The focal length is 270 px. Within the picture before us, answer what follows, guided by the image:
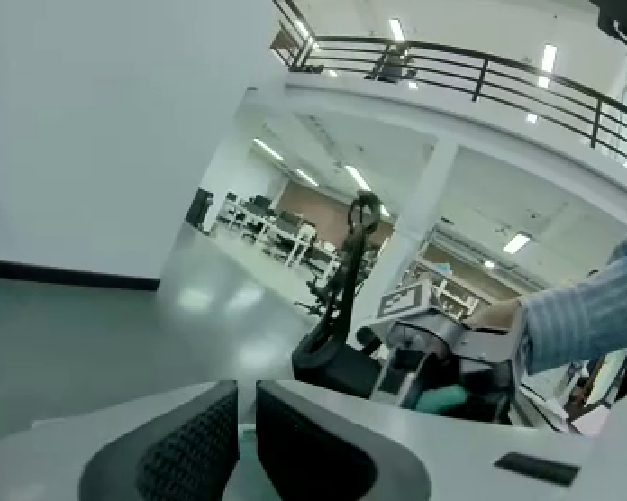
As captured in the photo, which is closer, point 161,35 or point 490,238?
point 161,35

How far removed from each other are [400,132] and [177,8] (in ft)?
8.686

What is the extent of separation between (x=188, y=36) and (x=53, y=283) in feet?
5.124

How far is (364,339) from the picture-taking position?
246.0 cm

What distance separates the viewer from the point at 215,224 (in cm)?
517.8

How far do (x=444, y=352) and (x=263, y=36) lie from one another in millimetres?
1944

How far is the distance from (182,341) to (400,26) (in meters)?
6.317

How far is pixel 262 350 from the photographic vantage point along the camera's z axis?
1.887 metres

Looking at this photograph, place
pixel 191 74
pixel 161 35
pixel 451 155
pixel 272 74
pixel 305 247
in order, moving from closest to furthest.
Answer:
pixel 161 35 → pixel 191 74 → pixel 451 155 → pixel 272 74 → pixel 305 247

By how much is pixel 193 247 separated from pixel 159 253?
180.1cm

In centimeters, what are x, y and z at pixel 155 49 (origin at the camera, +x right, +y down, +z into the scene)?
(-71.1, -100.8, 99.9)

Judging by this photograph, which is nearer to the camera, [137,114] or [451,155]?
[137,114]

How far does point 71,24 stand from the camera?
25.01 inches

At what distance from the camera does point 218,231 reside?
513.3 cm

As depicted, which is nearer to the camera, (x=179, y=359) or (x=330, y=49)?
(x=179, y=359)

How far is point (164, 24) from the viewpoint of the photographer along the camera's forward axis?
96.8 cm

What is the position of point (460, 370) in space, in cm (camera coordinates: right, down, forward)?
(13.1, 10.1, 22.5)

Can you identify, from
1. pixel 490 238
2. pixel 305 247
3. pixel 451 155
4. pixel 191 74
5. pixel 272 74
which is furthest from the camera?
pixel 305 247

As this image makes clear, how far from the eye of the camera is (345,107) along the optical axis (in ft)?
10.443

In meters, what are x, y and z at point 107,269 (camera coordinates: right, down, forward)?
(-1.232, 0.120, 1.335)

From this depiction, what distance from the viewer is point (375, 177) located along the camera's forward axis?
213.38 inches

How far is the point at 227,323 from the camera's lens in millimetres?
1986

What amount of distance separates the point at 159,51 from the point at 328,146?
4030 mm
